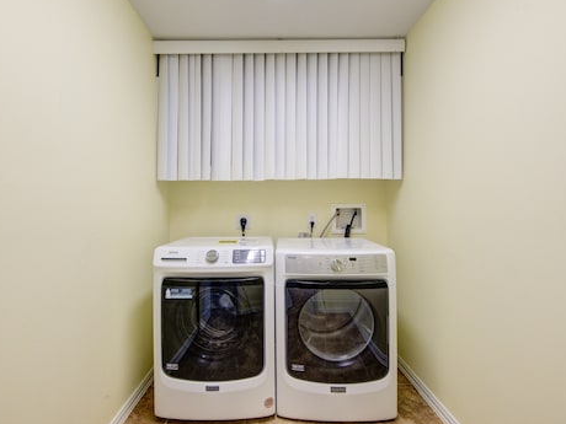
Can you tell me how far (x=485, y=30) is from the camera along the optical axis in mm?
1261

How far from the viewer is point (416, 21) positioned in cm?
187

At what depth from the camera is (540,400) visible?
1041mm

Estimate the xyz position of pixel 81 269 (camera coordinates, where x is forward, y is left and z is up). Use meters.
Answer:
(1.23, 0.87, -0.25)

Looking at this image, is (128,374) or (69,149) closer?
(69,149)

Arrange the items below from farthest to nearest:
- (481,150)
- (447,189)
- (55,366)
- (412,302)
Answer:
(412,302)
(447,189)
(481,150)
(55,366)

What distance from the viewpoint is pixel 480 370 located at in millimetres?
1323

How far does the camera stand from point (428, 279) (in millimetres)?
1755

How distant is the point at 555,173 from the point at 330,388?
1.40m

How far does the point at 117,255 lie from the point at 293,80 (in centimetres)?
163

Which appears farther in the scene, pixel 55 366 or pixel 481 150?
pixel 481 150

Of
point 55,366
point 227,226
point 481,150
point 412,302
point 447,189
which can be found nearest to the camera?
point 55,366

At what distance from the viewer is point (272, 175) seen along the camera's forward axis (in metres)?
2.11

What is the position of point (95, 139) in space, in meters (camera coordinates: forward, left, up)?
(1.31, 0.87, 0.34)

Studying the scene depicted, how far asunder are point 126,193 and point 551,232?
1909 mm

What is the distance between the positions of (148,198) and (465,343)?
2005 millimetres

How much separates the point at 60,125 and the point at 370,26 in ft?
6.21

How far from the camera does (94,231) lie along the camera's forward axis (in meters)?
1.31

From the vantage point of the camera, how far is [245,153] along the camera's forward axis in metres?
2.09

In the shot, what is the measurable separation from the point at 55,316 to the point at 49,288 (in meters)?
0.12

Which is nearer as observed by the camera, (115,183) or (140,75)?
(115,183)

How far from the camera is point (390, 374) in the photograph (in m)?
1.59

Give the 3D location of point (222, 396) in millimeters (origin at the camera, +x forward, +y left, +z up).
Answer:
(1567, 332, -993)
